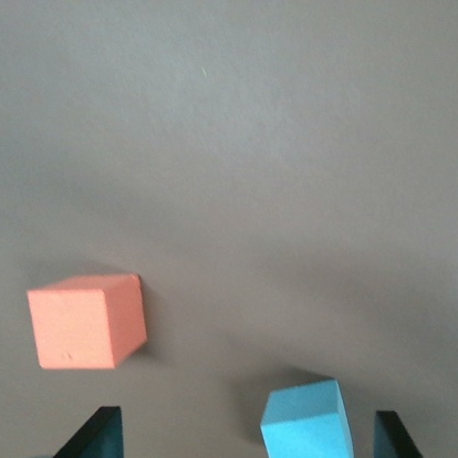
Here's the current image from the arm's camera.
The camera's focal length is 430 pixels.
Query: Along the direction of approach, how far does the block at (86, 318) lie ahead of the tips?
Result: Approx. 14.8 centimetres.
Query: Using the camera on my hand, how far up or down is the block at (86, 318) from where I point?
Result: A correction of 1.5 centimetres up.
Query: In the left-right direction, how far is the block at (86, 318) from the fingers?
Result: Around 12.7 centimetres left.
